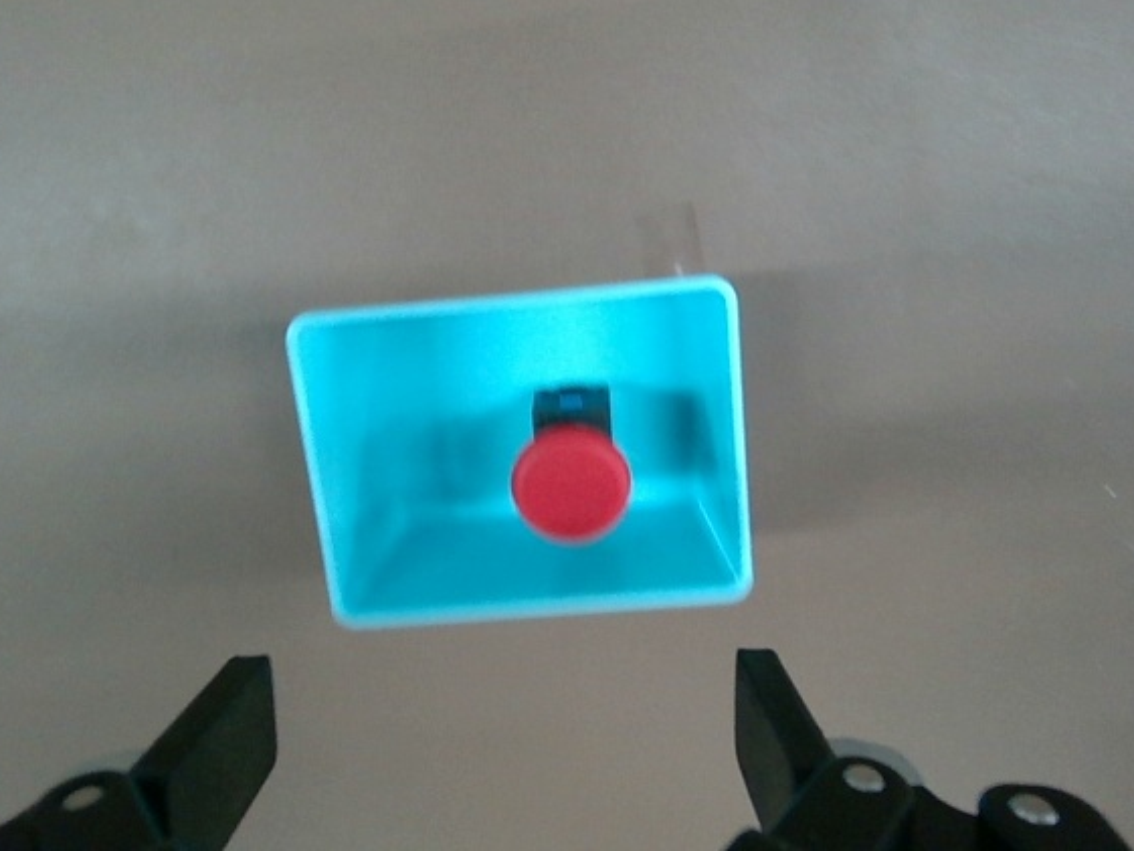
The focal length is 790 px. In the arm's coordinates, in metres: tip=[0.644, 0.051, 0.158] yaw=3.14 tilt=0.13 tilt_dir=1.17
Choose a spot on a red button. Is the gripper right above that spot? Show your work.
Red button: at (573, 478)
Spot straight below the gripper: (542, 498)
Gap right in the picture ~ 0.010 m
Gap up in the picture ~ 0.008 m
Picture right, in the arm's axes = (cos(yaw), sin(yaw)) = (cos(3.14), sin(3.14)) = (-1.000, 0.002)
Picture up, in the arm's axes = (-sin(yaw), cos(yaw)) = (-0.002, -1.000)
Move = gap right * picture right + gap up * picture up = 0.010 * (-1.000, 0.002) + 0.008 * (-0.002, -1.000) = (-0.010, -0.008) m
Target = tip + move = (0.644, 0.051) + (-0.010, -0.008) = (0.634, 0.043) m
Length of the move = sqrt((-0.010)**2 + (-0.008)**2) = 0.013 m
Lined up (within 0.02 m)? 0.013 < 0.02, so yes
